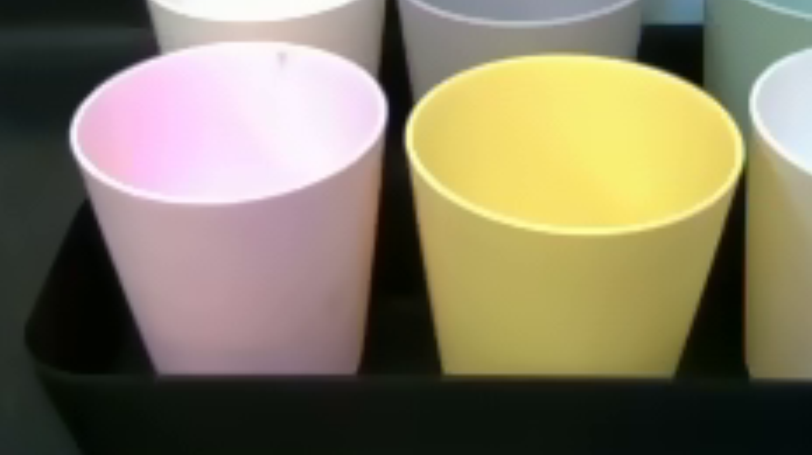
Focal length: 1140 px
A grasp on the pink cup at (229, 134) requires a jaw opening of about 6.5 centimeters.
